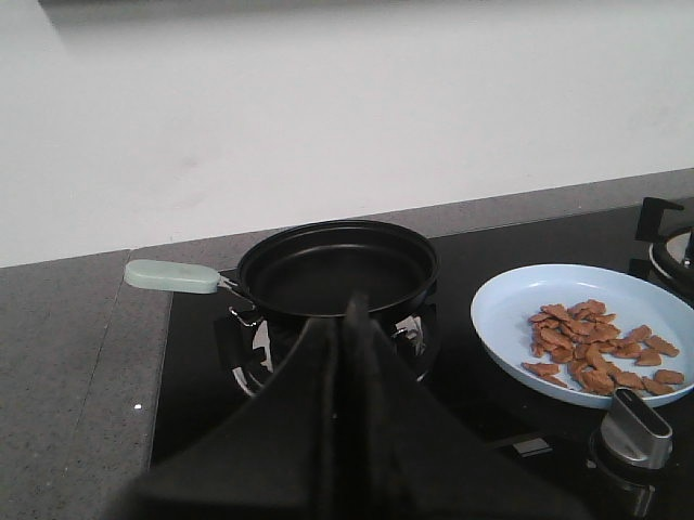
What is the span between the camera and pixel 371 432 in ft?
0.25

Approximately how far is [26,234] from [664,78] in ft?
2.83

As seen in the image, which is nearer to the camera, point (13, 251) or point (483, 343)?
point (483, 343)

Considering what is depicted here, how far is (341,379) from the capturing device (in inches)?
4.12

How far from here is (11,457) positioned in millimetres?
387

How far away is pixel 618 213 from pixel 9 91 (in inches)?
28.68

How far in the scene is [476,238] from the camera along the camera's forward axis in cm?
64.7

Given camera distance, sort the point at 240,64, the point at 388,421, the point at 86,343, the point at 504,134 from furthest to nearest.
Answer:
the point at 504,134 → the point at 240,64 → the point at 86,343 → the point at 388,421

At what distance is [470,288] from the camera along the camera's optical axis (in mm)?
551

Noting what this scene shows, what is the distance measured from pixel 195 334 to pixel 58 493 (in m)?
0.18

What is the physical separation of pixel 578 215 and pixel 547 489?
2.276ft

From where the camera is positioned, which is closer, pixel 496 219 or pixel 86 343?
pixel 86 343

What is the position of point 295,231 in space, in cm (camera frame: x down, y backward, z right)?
(-0.5, -49.7, -4.9)

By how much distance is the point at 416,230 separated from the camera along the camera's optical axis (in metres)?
0.68

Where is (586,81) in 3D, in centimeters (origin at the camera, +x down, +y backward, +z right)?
(-20.8, -72.3, 32.1)

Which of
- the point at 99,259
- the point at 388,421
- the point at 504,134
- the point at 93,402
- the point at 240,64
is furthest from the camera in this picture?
the point at 504,134

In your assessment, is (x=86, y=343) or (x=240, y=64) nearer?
(x=86, y=343)

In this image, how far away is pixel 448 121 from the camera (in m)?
0.70

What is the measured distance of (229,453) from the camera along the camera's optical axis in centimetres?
6.4

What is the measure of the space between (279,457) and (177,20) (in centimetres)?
60.2

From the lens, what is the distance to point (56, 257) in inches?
26.20

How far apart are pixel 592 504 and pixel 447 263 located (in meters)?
0.31

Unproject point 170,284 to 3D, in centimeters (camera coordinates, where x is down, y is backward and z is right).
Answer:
(3.4, -37.5, -12.4)
